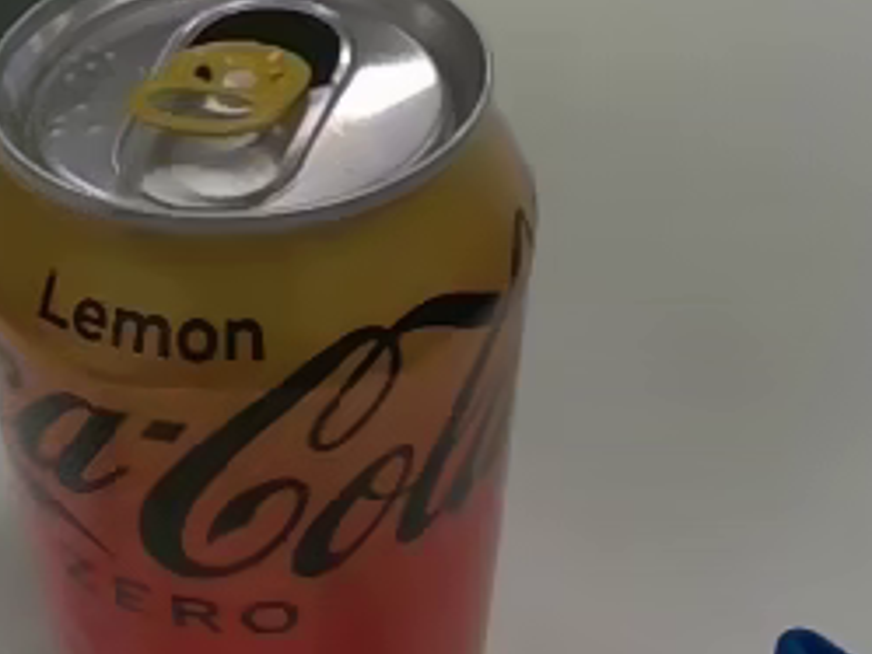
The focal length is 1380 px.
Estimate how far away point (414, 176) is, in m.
0.136
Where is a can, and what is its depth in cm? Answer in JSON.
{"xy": [246, 302], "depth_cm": 13.5}
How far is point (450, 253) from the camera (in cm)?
14.1
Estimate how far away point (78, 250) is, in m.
0.137
